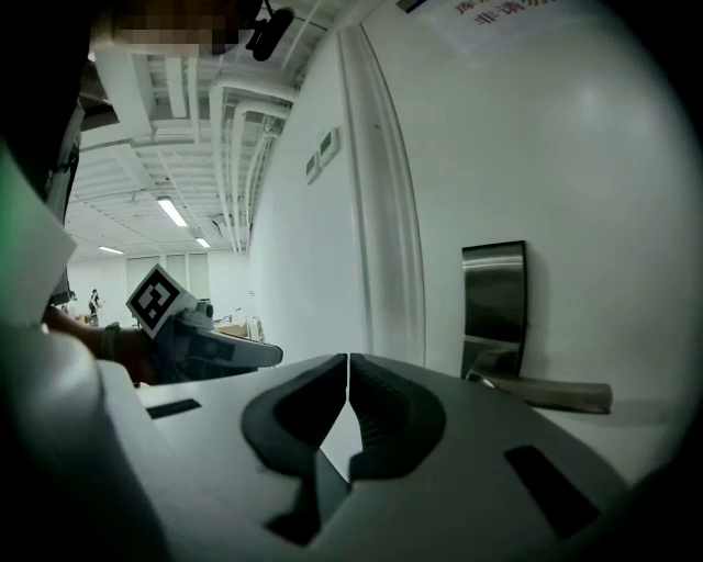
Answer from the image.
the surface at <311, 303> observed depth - 0.56 meters
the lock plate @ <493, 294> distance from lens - 0.14 meters
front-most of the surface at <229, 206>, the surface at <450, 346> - the surface at <450, 346>
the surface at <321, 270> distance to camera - 0.48 meters
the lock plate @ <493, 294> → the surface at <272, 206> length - 1.31 meters
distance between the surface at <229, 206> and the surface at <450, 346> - 3.02 meters
